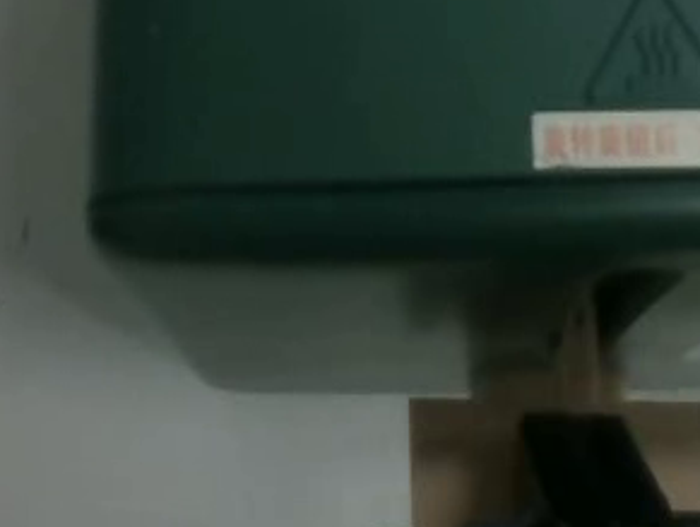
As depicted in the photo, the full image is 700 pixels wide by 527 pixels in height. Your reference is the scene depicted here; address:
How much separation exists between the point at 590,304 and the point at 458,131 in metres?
0.04

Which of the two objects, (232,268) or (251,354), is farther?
(251,354)

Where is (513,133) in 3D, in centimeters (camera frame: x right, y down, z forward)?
(1.8, -1.4, 15.6)

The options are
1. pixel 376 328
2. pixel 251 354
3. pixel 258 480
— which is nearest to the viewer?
pixel 376 328

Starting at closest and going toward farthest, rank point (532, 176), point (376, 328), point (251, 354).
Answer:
1. point (532, 176)
2. point (376, 328)
3. point (251, 354)

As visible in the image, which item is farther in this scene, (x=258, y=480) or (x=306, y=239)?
(x=258, y=480)

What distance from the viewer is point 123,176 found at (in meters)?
0.16

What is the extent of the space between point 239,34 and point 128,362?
0.17 m

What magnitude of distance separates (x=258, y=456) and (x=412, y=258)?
0.525ft

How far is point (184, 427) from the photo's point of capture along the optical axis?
0.31 metres

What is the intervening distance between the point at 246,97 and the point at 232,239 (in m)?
0.02

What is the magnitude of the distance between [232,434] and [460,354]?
8.7cm

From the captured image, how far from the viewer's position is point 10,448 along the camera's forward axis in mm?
312

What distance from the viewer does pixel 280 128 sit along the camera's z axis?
0.514 ft

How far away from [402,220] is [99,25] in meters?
0.04

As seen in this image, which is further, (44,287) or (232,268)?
(44,287)

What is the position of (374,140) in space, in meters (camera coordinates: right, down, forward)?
(0.003, -0.013, 0.156)

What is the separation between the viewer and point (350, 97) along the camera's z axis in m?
0.16

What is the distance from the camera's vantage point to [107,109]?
16.1 centimetres

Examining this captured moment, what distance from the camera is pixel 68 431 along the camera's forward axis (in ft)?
1.02

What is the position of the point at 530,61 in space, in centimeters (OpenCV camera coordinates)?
(1.9, -2.2, 15.7)

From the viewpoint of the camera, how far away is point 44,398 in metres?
0.31

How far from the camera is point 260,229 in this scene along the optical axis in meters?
0.16
